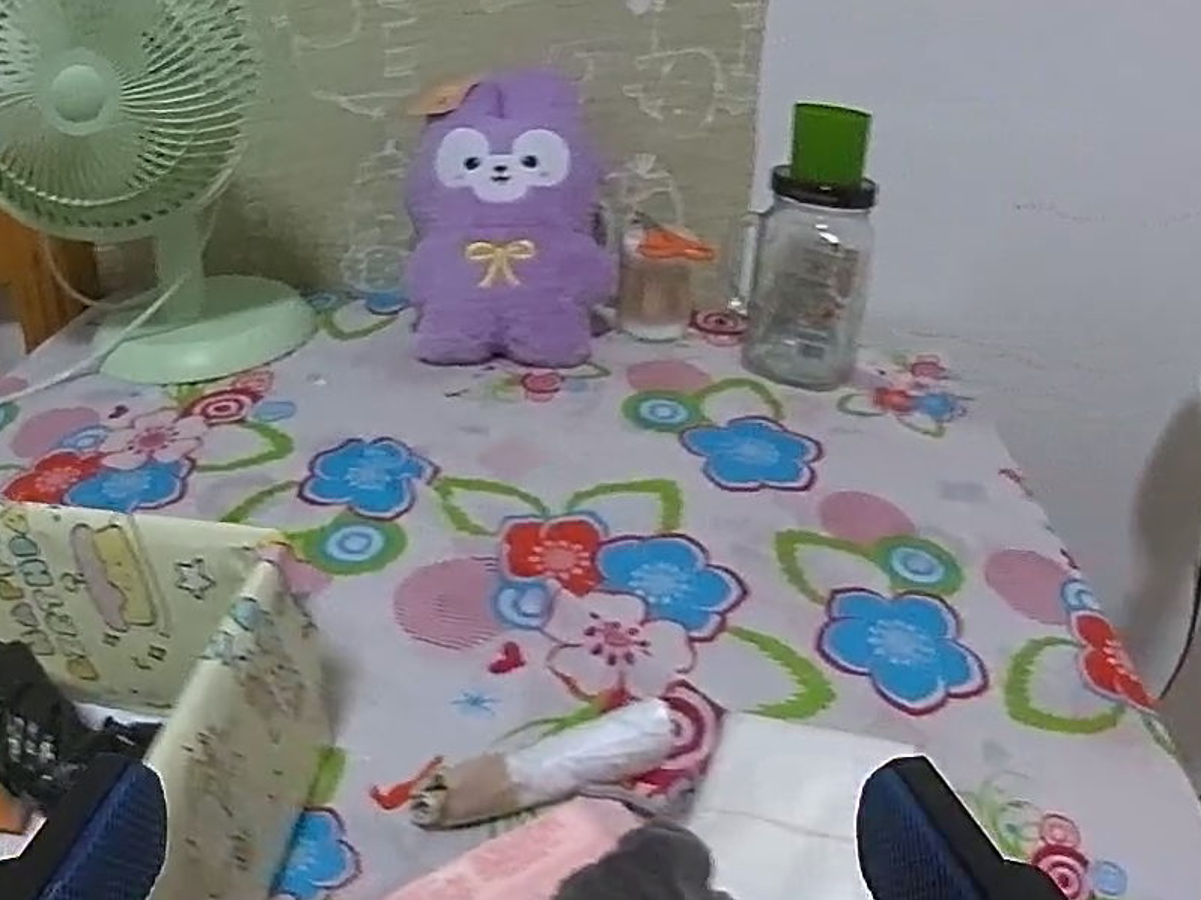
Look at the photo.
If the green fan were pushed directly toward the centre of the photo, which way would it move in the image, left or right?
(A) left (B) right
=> B
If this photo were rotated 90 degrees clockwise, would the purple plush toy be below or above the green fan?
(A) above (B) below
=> B
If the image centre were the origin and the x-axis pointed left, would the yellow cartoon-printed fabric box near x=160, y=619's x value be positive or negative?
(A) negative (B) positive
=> B
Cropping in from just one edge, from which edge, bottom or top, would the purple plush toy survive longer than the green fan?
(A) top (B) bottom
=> A
